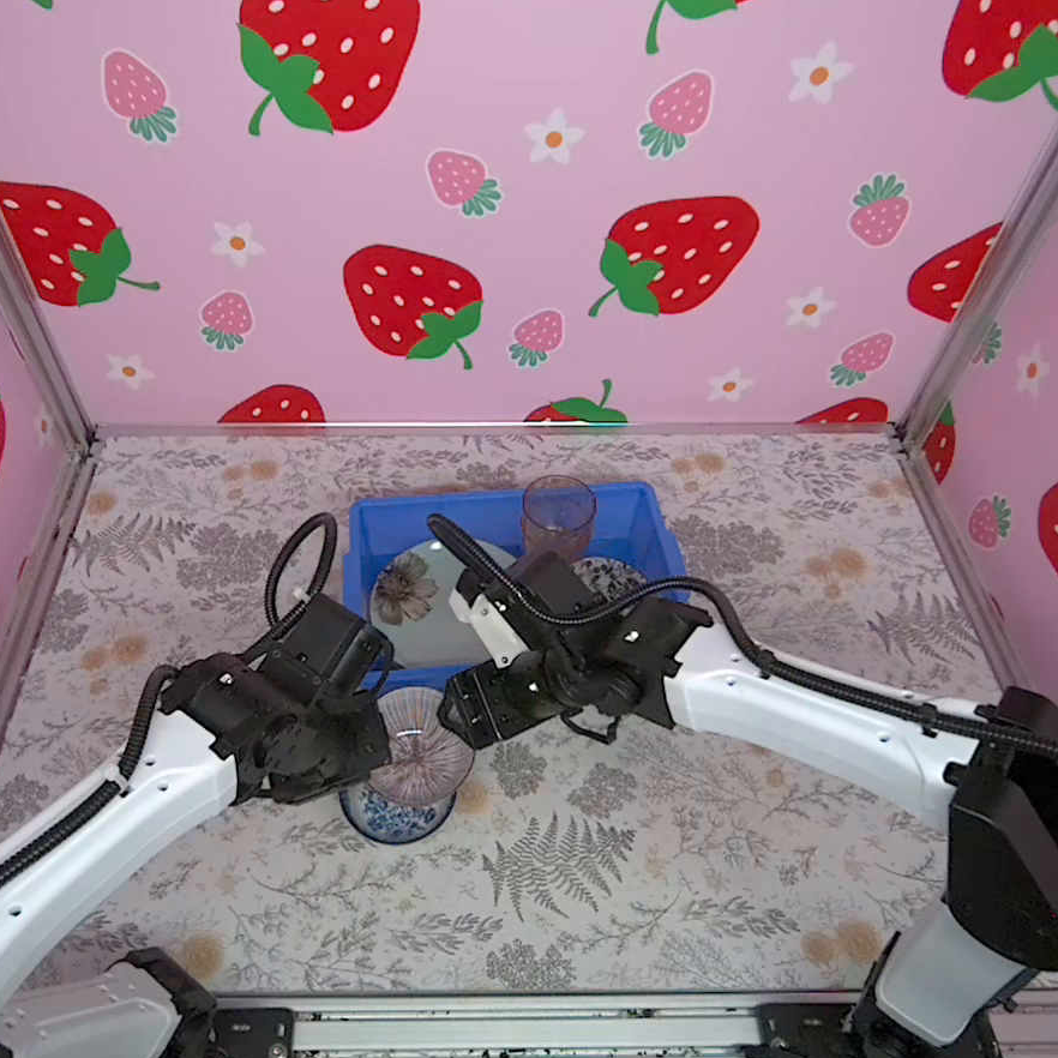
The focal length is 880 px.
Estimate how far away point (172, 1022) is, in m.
0.645
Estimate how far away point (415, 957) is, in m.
0.813
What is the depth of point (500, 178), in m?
0.997
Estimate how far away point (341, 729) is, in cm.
68.3
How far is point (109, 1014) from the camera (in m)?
0.581
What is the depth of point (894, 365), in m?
1.201
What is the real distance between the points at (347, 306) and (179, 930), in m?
0.734
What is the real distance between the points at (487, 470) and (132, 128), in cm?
59.1
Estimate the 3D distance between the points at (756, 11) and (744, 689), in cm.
68.6
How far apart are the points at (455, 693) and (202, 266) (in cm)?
64.6
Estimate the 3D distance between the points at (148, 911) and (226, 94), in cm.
82.8
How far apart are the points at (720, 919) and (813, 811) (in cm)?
15.6
